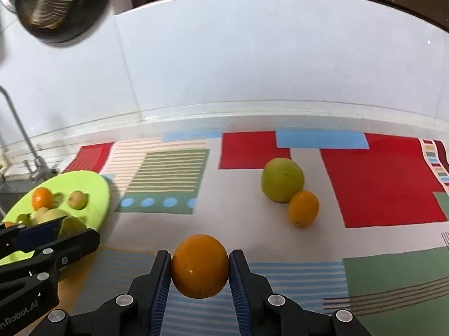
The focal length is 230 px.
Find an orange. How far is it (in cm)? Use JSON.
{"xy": [201, 266], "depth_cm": 10.6}
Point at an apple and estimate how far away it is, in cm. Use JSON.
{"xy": [283, 179], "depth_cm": 23.0}
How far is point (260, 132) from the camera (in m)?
0.356
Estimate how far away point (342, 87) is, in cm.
29.4
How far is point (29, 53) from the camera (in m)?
0.322
